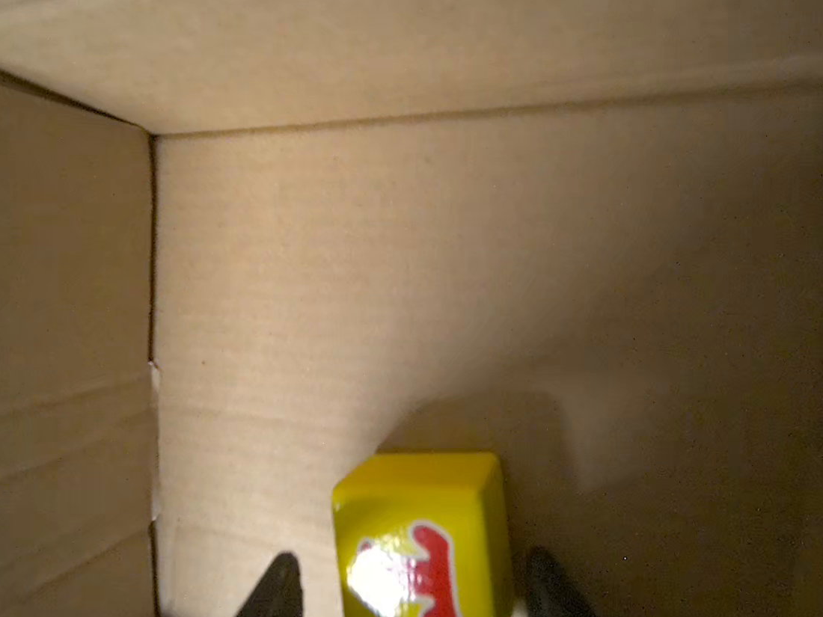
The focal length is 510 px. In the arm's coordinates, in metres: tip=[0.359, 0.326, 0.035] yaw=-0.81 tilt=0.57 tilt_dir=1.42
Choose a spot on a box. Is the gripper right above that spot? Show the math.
Box: at (584, 148)
Spot straight below the gripper: (399, 579)
Error right in the image ~ 0.032 m
Error up in the image ~ 0.076 m
Image right, in the arm's axes = (cos(yaw), sin(yaw)) = (cos(-0.81), sin(-0.81)) = (0.689, -0.724)
Image up, in the arm's axes = (-sin(yaw), cos(yaw)) = (0.724, 0.689)
Move = error right * image right + error up * image up = 0.032 * (0.689, -0.724) + 0.076 * (0.724, 0.689) = (0.077, 0.029) m
Target = tip + move = (0.359, 0.326) + (0.077, 0.029) = (0.436, 0.355) m
Length of the move = sqrt(0.077**2 + 0.029**2) = 0.082 m
Lined up (within 0.02 m)? 0.082 >= 0.02, so no
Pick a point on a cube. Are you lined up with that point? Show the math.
Cube: at (420, 509)
Spot straight below the gripper: (399, 579)
Error right in the image ~ 0.005 m
Error up in the image ~ 0.014 m
Image right, in the arm's axes = (cos(yaw), sin(yaw)) = (cos(-0.81), sin(-0.81)) = (0.689, -0.724)
Image up, in the arm's axes = (-sin(yaw), cos(yaw)) = (0.724, 0.689)
Move = error right * image right + error up * image up = 0.005 * (0.689, -0.724) + 0.014 * (0.724, 0.689) = (0.014, 0.006) m
Target = tip + move = (0.359, 0.326) + (0.014, 0.006) = (0.373, 0.332) m
Length of the move = sqrt(0.014**2 + 0.006**2) = 0.015 m
Lined up (within 0.02 m)? 0.015 < 0.02, so yes
